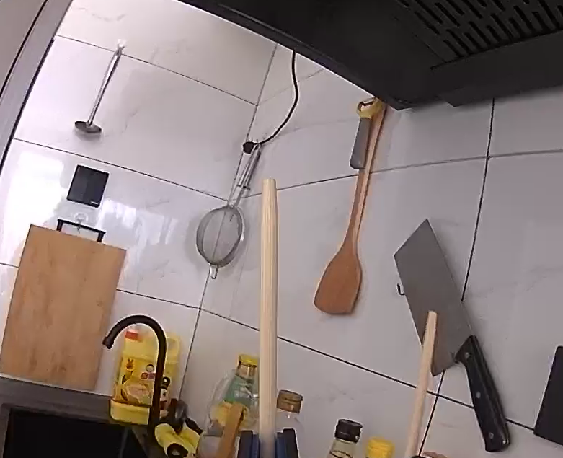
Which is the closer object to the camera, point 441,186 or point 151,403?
point 441,186

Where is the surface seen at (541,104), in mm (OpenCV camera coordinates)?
(314, -172, 472)

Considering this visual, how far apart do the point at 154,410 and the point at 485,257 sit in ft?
2.614

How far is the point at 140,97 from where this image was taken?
1.103 meters

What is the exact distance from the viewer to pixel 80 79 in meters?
1.027

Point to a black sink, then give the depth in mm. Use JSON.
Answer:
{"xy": [67, 456], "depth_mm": 871}

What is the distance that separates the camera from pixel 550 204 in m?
0.426

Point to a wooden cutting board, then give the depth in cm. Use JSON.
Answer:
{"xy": [63, 311], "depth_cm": 96.9}

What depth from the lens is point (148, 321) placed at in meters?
0.917

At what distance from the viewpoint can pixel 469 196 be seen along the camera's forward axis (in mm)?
528

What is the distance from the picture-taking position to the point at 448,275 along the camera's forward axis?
0.499 m

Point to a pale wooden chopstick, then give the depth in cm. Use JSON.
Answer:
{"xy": [268, 355], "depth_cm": 12.3}

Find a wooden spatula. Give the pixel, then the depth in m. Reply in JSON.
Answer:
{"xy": [344, 268], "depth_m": 0.686}

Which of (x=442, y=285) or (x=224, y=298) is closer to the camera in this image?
(x=442, y=285)

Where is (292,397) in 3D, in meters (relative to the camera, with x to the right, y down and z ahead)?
(0.015, 0.222, 0.560)

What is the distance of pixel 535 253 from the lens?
42.4cm

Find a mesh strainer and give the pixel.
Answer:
[221,235]

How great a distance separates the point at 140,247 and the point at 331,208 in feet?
1.791

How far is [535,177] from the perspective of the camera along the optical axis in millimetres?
453

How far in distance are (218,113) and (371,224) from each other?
69.3 cm

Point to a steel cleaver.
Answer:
[441,311]

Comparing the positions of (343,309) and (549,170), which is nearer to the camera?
(549,170)

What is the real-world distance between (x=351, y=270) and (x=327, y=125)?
35.2cm
